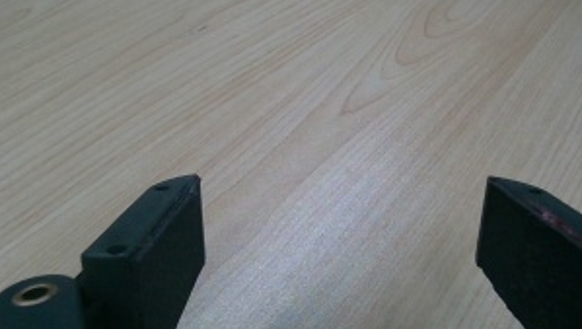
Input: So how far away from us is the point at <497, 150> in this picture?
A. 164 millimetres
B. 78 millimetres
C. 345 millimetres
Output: A
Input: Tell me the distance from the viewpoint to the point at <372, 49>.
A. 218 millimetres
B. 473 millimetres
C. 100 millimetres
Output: A
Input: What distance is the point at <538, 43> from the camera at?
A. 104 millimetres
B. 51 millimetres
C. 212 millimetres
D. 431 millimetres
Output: C
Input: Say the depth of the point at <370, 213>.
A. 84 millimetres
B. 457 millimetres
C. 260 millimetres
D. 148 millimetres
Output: D
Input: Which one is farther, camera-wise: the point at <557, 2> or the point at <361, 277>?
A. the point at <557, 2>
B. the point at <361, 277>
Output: A
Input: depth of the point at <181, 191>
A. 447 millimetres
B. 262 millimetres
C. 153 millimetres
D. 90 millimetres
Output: D
